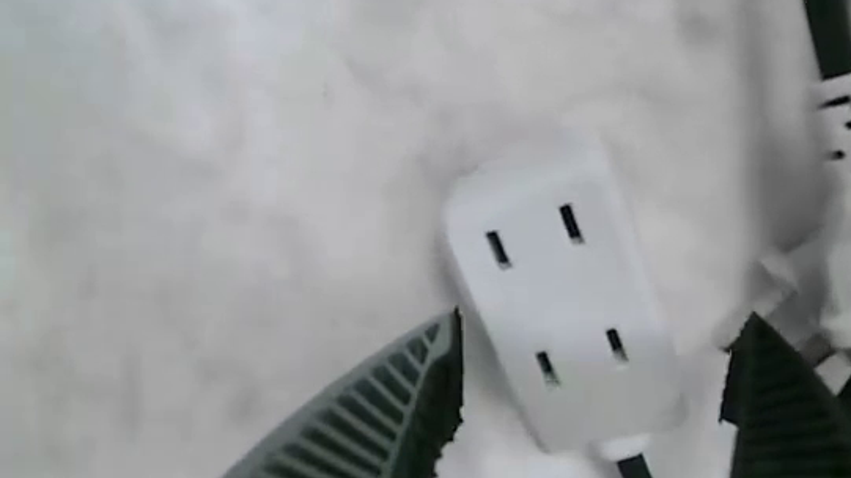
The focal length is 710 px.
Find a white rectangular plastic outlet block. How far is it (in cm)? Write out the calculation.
Pixel: (560, 293)
Edge pixels: (507, 157), (612, 441)
Apparent span = sqrt((612 - 507)^2 + (441 - 157)^2) = 303 px
True span ≈ 5.4 cm
Depth = focal length * true span / apparent span = 710 * 5.4 / 303 = 12.7 cm
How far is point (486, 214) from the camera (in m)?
0.11
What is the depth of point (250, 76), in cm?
11.6
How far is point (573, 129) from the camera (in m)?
0.12
